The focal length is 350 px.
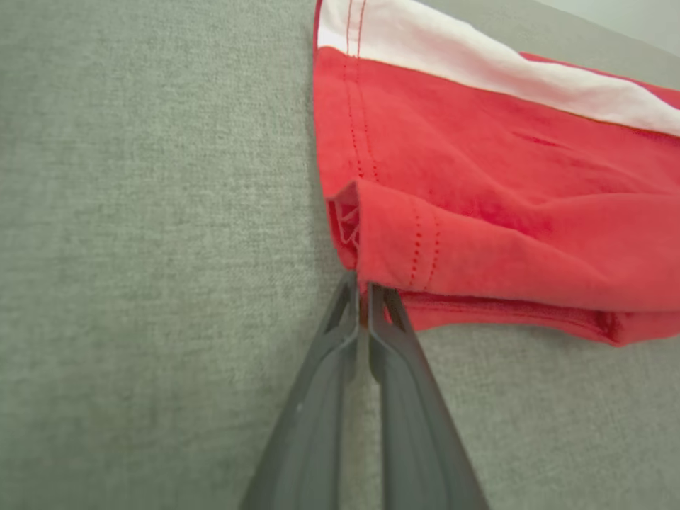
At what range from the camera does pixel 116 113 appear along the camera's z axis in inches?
4.10

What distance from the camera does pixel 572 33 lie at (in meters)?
0.242

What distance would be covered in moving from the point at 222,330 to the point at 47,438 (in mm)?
40

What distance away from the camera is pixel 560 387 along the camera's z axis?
109 millimetres

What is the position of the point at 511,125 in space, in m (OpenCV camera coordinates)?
(0.078, -0.059, 0.152)

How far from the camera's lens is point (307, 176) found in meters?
0.111

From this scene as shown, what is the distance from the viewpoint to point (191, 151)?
0.105 meters

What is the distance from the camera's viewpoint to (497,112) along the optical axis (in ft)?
0.502

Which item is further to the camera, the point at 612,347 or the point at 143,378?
the point at 612,347

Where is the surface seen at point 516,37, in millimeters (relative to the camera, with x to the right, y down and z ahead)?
(116, -143, 213)

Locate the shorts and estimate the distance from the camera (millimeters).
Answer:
(543,213), 118 millimeters

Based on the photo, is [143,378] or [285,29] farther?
[285,29]

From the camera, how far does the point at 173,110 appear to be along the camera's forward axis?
11.0 centimetres

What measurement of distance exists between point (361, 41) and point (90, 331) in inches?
5.48

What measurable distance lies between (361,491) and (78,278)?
0.278 ft

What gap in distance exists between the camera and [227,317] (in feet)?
0.291

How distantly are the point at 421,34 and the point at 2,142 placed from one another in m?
0.149

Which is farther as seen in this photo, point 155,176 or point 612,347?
point 612,347

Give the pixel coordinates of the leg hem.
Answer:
(361, 281)
